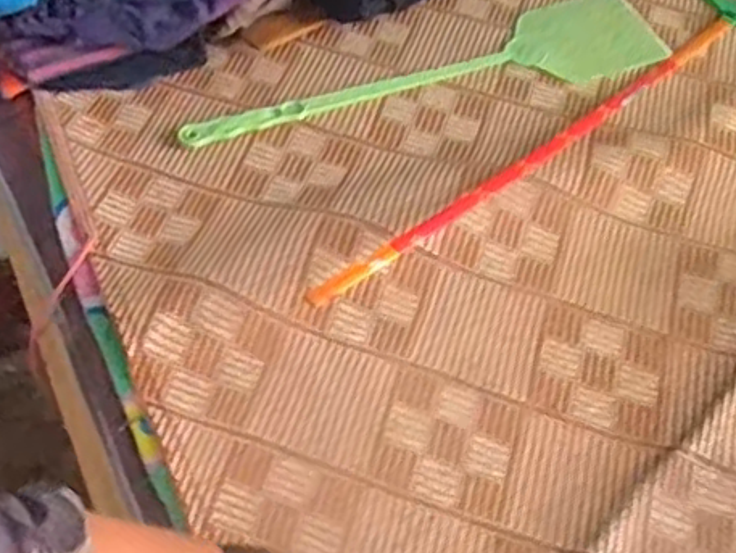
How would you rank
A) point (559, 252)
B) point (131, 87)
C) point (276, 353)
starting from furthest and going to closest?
point (131, 87), point (559, 252), point (276, 353)

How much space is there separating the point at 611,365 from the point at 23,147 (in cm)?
56.1

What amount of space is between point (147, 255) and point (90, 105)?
195 millimetres

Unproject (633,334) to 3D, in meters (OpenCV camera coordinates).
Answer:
(0.218, 0.048, 0.740)

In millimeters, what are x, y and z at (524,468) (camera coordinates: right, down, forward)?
(115, 141, 664)

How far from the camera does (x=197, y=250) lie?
0.75m

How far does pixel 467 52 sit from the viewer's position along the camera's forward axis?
92.5 cm

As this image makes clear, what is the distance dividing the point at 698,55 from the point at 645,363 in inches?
14.70

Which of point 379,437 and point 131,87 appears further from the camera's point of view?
point 131,87

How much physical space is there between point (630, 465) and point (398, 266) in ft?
0.79

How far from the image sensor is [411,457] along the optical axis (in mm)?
664

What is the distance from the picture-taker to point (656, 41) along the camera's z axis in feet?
2.99

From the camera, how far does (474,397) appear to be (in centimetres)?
69.9

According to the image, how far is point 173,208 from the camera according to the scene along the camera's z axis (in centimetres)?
77.9

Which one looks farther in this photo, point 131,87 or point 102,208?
point 131,87

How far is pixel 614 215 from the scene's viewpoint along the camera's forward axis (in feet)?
2.60

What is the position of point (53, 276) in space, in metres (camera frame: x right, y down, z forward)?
(-0.257, 0.000, 0.740)

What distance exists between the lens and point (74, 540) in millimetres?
298

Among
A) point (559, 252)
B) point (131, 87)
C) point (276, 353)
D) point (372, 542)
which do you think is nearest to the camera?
point (372, 542)

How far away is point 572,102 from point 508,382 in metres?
0.31

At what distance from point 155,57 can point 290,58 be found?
0.13 m

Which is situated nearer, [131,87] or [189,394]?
[189,394]

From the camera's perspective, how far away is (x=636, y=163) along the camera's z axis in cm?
81.6
